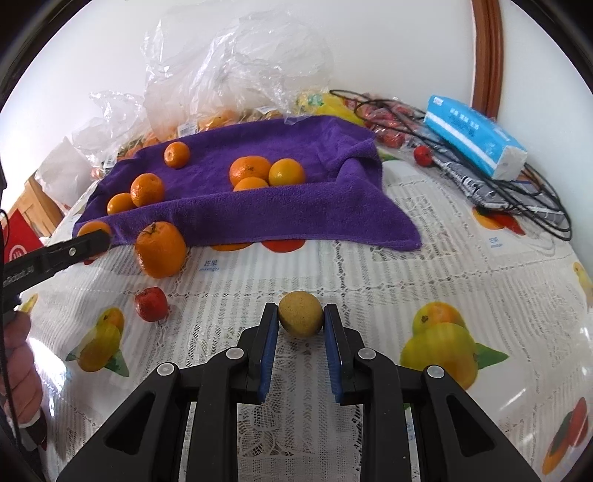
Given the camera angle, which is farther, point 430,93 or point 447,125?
point 430,93

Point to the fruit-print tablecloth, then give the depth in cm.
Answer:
(371, 282), 14.3 cm

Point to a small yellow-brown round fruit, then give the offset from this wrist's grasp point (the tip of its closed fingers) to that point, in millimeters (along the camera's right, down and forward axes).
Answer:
[300,313], offset (-1, -7, -22)

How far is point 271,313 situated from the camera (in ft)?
0.343

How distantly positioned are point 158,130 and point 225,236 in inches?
13.74

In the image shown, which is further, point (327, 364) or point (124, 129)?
point (124, 129)

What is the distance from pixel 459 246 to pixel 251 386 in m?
0.177

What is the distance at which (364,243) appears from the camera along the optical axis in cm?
16.5

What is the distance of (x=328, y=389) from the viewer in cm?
10.0

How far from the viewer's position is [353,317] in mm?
128

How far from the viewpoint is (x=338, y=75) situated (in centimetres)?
37.0

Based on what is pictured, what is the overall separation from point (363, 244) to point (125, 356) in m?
0.194

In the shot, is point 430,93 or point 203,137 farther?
point 430,93

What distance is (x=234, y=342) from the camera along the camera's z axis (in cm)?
12.2

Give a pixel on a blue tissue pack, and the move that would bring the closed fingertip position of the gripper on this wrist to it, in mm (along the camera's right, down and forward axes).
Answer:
(474, 137), offset (221, -183, 71)

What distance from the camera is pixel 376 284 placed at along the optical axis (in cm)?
14.2

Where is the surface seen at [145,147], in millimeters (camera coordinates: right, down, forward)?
(-272, -183, 302)

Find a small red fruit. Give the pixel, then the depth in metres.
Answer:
(151, 304), 0.122 metres

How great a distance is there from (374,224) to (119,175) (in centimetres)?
35.2

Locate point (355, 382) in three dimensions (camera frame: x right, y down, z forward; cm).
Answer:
(1.8, 4.4, 6.6)

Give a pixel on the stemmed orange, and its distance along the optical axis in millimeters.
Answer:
(160, 249), 139 millimeters

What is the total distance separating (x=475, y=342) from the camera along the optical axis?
0.102 meters
